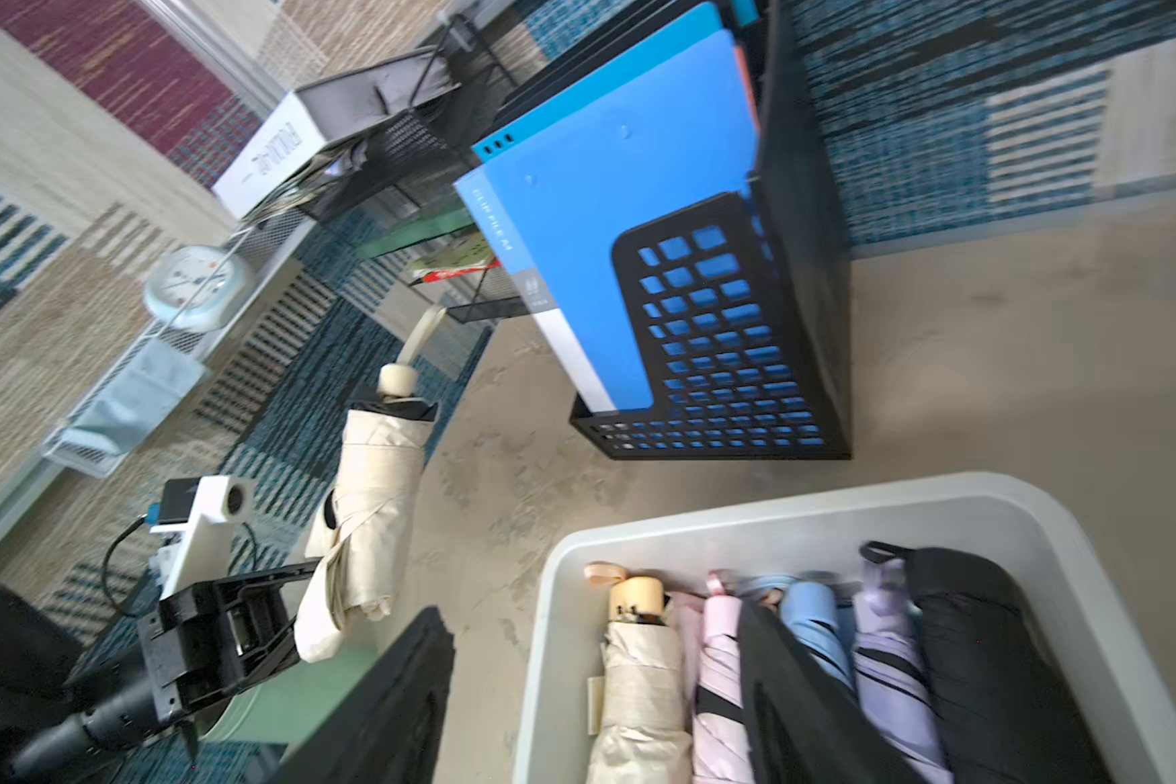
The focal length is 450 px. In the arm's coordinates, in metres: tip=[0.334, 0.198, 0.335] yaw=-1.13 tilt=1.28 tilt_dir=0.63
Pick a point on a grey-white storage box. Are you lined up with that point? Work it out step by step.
Grey-white storage box: pixel (795, 506)
Going straight down, the gripper lands at: (865, 776)
Gap right in the picture ≈ 0.025 m (measured parallel to the ground, though from here the point appears left of the landing spot)
Gap up in the picture ≈ 0.101 m
Picture right, in the arm's axes = (cos(yaw), sin(yaw)) = (cos(-1.13), sin(-1.13)) = (0.427, -0.904)
Picture up, in the arm's axes = (-sin(yaw), cos(yaw)) = (0.904, 0.427)
Move = gap right · picture right + gap up · picture up = 0.025 · (0.427, -0.904) + 0.101 · (0.904, 0.427) = (0.102, 0.021) m
New position = tip + move = (0.334, 0.198) + (0.102, 0.021) = (0.436, 0.219) m
Distance to move = √(0.102² + 0.021²) = 0.104 m
Lined up (within 0.02 m)? 0.104 ≥ 0.02, so no
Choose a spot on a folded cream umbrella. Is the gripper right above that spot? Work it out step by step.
Folded cream umbrella: pixel (373, 482)
Going straight down, the gripper lands at: (865, 776)
Gap right in the picture ≈ -0.232 m
Gap up in the picture ≈ 0.144 m
Picture right, in the arm's axes = (cos(yaw), sin(yaw)) = (cos(-1.13), sin(-1.13)) = (0.427, -0.904)
Picture up, in the arm's axes = (-sin(yaw), cos(yaw)) = (0.904, 0.427)
Move = gap right · picture right + gap up · picture up = -0.232 · (0.427, -0.904) + 0.144 · (0.904, 0.427) = (0.031, 0.271) m
New position = tip + move = (0.334, 0.198) + (0.031, 0.271) = (0.365, 0.469) m
Distance to move = √(0.031² + 0.271²) = 0.273 m
Lined up (within 0.02 m)? 0.273 ≥ 0.02, so no
